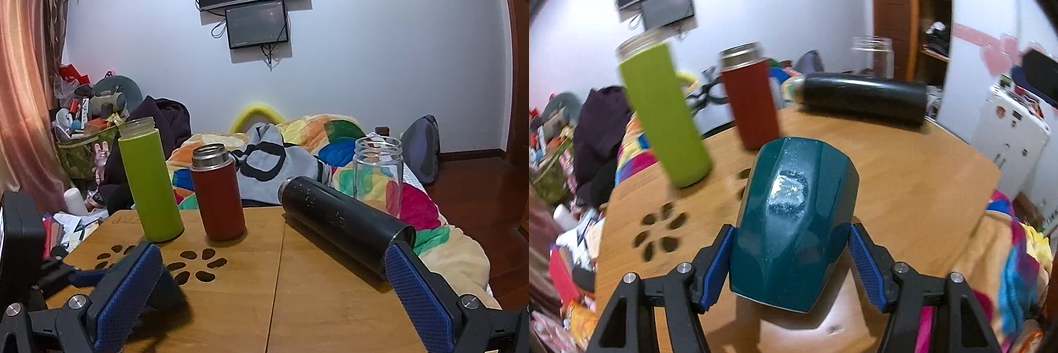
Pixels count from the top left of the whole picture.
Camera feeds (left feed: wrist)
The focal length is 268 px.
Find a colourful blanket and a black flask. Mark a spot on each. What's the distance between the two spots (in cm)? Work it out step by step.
Colourful blanket: pixel (320, 143), depth ≈ 97.3 cm
Black flask: pixel (342, 229), depth ≈ 28.3 cm
Difference across the image ≈ 19.7 cm
Depth difference = 97.3 - 28.3 = 69.0 cm
Total distance = √(difference across the image² + depth difference²) = √(19.7² + 69.0²) = 71.8 cm
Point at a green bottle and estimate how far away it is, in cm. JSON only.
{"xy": [150, 182], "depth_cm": 34.9}
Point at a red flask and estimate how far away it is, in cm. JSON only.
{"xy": [217, 199], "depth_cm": 34.5}
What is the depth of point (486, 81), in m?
1.57
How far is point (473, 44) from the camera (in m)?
1.47
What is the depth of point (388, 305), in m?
0.22
